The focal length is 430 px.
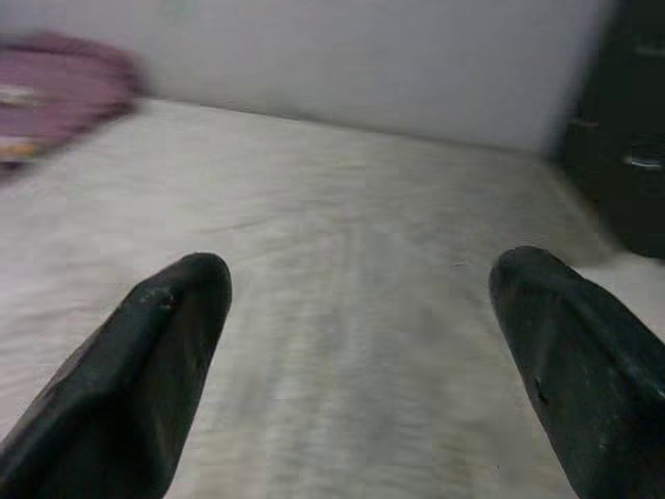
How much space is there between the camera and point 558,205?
37.96 inches

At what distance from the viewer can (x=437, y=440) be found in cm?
47.0

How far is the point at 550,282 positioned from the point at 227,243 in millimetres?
677

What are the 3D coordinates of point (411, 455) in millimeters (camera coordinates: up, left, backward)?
(-219, -83, -451)

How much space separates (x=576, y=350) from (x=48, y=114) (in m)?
1.21

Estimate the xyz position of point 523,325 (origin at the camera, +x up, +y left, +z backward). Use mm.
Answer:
(-16, -39, -88)

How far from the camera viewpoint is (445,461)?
17.74 inches

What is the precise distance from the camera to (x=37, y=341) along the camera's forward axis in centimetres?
51.5

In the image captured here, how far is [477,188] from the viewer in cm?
99.4

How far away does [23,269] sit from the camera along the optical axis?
2.015ft

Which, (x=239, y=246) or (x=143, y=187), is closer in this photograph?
(x=239, y=246)

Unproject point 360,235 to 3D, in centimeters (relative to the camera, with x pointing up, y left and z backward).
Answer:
(2.8, -4.7, -78.6)

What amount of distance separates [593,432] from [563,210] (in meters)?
1.01

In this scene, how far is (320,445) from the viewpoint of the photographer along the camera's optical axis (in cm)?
44.7

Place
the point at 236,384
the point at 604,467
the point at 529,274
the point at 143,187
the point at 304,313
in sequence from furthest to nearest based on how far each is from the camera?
the point at 143,187, the point at 304,313, the point at 236,384, the point at 529,274, the point at 604,467

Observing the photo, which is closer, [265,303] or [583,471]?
[583,471]

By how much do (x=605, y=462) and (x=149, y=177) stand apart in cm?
93.1

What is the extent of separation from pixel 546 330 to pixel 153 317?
2.75 inches

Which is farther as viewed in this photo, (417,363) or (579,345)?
(417,363)

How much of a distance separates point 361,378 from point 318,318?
0.11 meters

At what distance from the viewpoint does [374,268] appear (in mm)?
708

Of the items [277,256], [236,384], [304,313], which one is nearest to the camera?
[236,384]

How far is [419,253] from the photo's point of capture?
76.0 cm
